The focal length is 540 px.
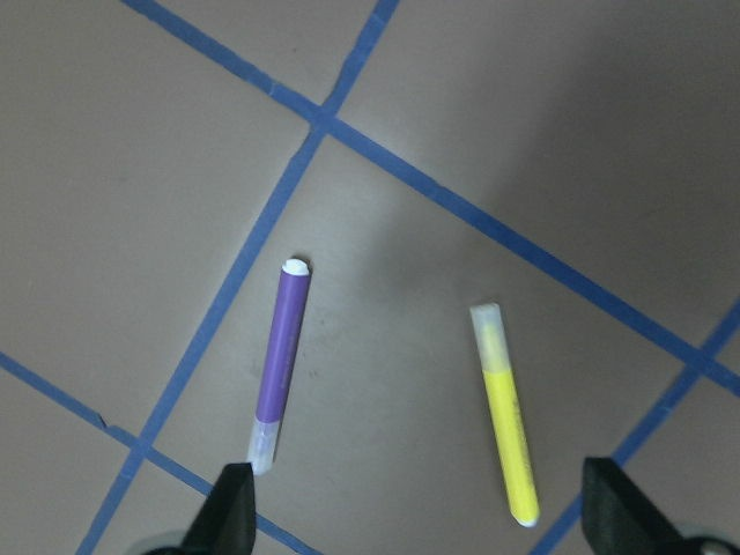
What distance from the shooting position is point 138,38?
28.9 centimetres

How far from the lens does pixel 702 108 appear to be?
0.872 feet

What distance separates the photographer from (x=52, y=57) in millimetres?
296

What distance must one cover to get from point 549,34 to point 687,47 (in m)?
0.066

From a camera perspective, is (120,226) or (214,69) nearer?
(214,69)

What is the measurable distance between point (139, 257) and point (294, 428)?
0.139 meters

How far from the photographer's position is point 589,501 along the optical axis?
14.1 cm

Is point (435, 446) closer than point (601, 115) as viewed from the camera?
No

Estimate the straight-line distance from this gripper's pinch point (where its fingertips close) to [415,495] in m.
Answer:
0.187

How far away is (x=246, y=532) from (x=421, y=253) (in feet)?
0.617

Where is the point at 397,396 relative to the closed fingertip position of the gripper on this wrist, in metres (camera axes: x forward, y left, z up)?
(0.157, -0.002, -0.011)

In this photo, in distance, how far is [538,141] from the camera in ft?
0.913

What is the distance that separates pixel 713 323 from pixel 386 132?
0.204 meters

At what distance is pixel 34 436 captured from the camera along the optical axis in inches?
13.88

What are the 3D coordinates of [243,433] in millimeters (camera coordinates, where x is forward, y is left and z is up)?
(335, 81, -96)

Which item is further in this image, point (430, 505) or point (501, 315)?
point (430, 505)

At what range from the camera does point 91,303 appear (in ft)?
1.070

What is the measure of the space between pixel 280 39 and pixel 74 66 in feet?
0.387

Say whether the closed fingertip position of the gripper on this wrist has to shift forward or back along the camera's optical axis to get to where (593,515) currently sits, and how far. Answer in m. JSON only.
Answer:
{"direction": "back", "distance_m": 0.023}

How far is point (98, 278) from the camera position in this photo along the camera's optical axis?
0.322m

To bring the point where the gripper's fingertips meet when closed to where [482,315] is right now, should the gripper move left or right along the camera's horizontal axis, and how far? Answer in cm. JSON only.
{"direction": "right", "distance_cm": 4.8}

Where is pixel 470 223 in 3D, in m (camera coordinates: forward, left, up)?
(0.291, -0.053, 0.030)

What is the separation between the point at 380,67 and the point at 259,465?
243mm

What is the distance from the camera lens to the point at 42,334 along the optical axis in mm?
335

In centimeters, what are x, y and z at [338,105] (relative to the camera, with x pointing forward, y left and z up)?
(28.5, 1.9, 9.2)
